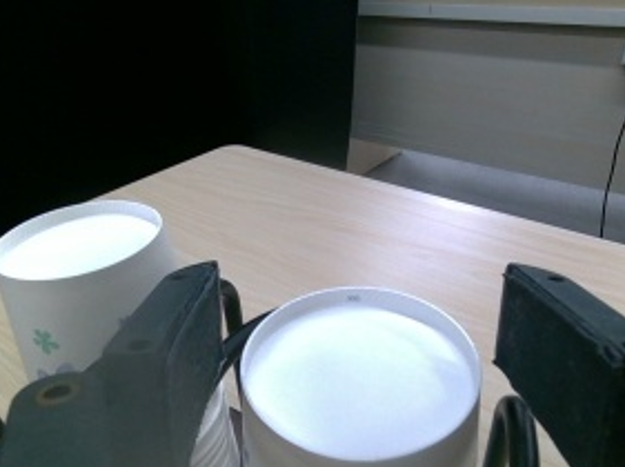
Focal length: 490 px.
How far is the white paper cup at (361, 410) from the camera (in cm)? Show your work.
Physical size ≈ 4.2 cm
Edges: (245, 410), (477, 410)
Size in the image = 477 - 245 = 232 px
Depth = focal length × physical size / size in the image = 490 × 4.2 / 232 = 8.9 cm
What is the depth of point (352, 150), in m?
1.879
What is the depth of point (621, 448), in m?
0.071
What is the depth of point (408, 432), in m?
0.084
